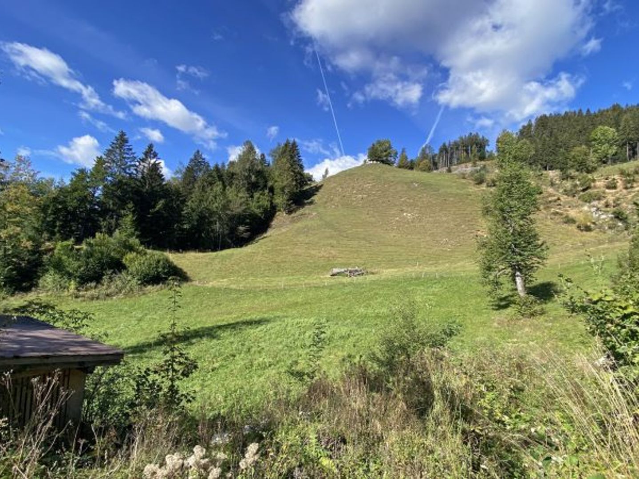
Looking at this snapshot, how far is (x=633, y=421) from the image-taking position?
407 centimetres

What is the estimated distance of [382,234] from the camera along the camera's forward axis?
58.6 m

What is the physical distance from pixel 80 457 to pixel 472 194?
77.6m

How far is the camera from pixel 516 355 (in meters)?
8.59

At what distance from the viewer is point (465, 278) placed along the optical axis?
1109 inches

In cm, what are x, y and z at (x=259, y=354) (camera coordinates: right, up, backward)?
(-239, -457, -1546)

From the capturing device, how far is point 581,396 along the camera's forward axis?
499 centimetres

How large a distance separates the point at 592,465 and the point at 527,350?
202 inches

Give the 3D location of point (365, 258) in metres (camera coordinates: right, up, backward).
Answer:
(5.50, -2.31, -46.78)

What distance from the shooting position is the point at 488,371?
304 inches

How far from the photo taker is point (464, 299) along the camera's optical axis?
22603 millimetres

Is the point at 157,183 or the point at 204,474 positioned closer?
the point at 204,474

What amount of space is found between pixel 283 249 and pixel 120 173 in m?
31.9

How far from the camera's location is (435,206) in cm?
6917

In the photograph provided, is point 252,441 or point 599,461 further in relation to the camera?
point 252,441

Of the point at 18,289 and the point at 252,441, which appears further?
the point at 18,289

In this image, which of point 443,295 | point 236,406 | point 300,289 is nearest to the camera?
point 236,406

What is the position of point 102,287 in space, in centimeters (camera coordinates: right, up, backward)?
(-1975, -434, -3549)

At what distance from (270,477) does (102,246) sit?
137 feet

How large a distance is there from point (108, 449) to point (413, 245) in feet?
165

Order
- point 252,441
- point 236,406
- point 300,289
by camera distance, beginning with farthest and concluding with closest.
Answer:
point 300,289 > point 236,406 > point 252,441

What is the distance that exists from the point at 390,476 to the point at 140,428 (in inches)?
128

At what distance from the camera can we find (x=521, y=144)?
20.3m
